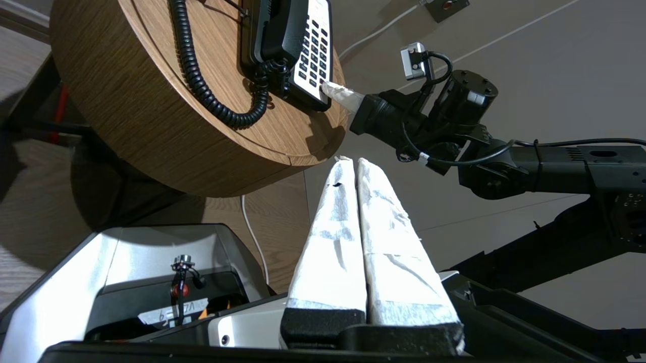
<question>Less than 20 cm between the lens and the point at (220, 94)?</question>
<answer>No</answer>
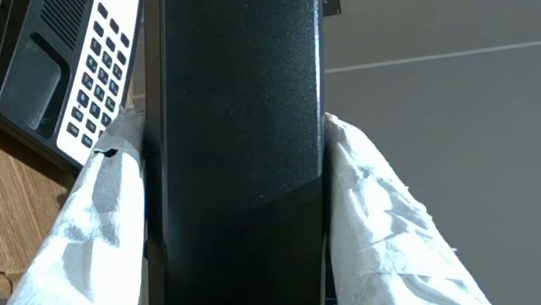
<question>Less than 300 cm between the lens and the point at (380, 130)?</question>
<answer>Yes</answer>
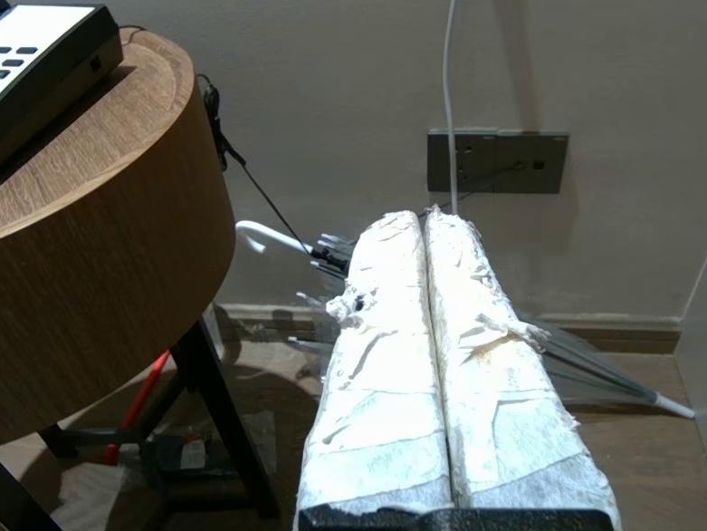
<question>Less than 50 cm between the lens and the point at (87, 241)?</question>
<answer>Yes</answer>
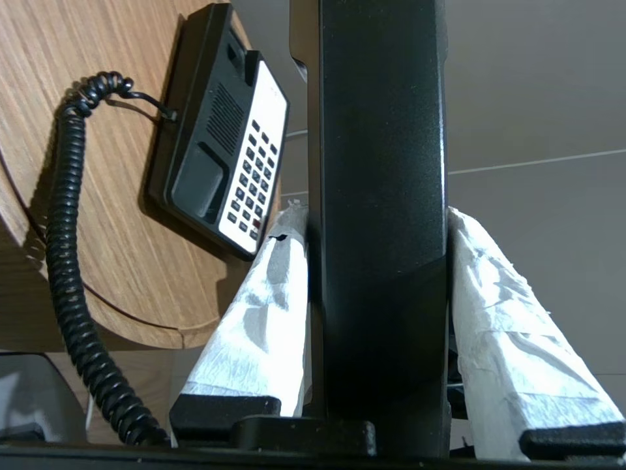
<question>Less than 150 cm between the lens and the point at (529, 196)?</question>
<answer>Yes</answer>
